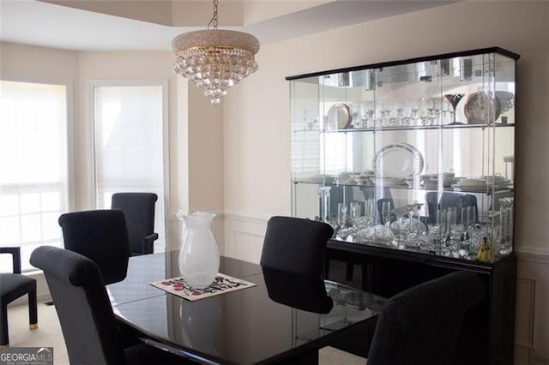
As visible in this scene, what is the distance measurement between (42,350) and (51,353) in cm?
18

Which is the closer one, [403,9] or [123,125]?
[403,9]

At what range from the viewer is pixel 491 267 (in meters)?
2.83

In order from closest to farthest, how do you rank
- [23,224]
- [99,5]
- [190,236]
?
1. [190,236]
2. [99,5]
3. [23,224]

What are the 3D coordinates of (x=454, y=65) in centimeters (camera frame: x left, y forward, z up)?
(-110, 308, 72)

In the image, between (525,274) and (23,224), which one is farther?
(23,224)

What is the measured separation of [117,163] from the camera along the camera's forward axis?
5035 millimetres

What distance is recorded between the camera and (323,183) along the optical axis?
3877mm

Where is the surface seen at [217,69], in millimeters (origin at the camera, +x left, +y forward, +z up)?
(308, 2717, 608)

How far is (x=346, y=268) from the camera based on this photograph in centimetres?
353

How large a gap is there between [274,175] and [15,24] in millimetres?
2411

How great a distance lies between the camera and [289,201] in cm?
446

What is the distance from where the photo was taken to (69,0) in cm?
340

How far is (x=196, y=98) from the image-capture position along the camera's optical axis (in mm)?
4879

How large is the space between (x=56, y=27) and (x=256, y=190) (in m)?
2.18

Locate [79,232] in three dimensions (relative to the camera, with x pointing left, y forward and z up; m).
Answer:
(1.26, 3.26, -0.32)

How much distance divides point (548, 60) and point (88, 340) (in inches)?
113

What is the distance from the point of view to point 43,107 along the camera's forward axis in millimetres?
4762

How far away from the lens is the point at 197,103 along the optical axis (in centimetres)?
489

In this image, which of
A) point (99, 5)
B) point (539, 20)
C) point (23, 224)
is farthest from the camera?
point (23, 224)

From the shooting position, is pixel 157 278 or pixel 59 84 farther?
pixel 59 84

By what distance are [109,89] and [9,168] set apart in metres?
1.18

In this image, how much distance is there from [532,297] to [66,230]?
295 centimetres
